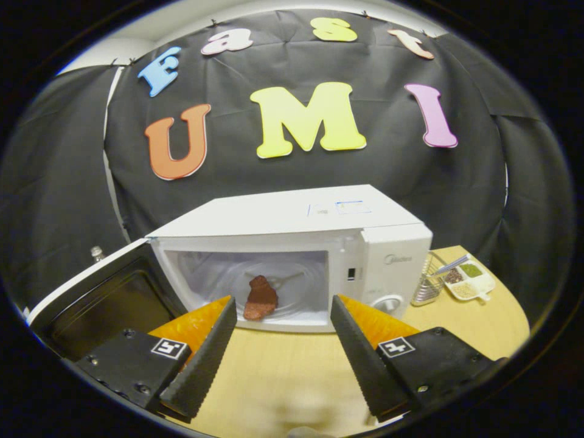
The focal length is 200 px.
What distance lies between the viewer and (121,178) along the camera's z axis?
2.216 ft

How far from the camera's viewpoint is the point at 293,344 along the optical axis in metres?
0.285

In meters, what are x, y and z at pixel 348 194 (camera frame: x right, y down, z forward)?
(0.126, -0.061, 0.414)

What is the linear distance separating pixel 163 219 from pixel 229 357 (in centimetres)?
71.2

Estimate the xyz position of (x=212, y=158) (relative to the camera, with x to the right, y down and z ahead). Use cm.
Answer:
(-28.4, -25.2, 63.3)

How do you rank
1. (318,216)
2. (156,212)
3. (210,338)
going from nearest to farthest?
(210,338) < (318,216) < (156,212)

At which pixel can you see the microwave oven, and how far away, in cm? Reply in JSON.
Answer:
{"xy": [306, 243], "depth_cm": 22.6}

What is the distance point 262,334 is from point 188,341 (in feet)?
1.007

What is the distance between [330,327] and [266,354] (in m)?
0.127

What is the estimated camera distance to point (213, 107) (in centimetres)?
57.2

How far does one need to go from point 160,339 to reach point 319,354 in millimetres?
297

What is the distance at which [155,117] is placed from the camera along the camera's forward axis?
0.586 metres

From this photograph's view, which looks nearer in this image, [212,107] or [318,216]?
[318,216]

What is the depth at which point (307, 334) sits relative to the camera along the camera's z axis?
0.309 m

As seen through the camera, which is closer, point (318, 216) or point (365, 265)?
point (365, 265)

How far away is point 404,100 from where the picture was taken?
48.6cm

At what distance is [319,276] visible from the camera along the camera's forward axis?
0.446 m

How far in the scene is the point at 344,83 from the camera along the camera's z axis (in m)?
0.513
